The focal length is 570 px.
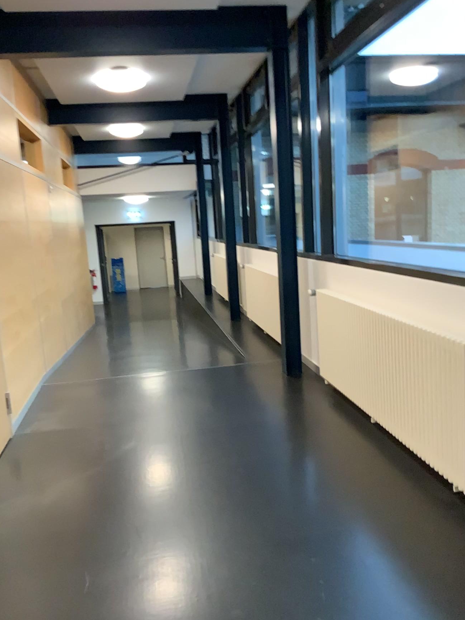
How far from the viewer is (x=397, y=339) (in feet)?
10.6

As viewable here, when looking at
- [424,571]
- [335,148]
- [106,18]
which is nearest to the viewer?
[424,571]

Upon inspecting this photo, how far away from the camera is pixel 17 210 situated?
4.88 meters

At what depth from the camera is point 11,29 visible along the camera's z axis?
13.8ft

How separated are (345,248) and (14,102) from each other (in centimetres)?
307

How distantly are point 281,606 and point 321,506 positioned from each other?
76 centimetres

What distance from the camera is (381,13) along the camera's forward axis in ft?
11.5

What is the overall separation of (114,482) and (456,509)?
183 centimetres

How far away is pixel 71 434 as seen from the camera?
4.10m

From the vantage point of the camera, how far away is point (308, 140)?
196 inches

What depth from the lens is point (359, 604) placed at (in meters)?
2.11

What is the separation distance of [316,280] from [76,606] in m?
3.32

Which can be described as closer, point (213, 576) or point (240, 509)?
point (213, 576)

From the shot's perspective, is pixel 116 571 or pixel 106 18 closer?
pixel 116 571

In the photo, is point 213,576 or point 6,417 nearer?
point 213,576

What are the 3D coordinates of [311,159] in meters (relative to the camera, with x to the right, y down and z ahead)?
(0.69, -1.32, 4.99)

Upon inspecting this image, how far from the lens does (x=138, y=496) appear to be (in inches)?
122

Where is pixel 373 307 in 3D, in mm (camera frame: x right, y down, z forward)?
(882, -17, 3587)

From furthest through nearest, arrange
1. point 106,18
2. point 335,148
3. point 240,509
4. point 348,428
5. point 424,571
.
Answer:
1. point 335,148
2. point 106,18
3. point 348,428
4. point 240,509
5. point 424,571

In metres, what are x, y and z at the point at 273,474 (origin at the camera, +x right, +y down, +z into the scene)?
(0.23, 0.93, 3.24)

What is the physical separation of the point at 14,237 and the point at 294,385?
2.63m

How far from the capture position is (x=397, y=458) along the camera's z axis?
3.32 meters

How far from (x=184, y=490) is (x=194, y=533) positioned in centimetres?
46
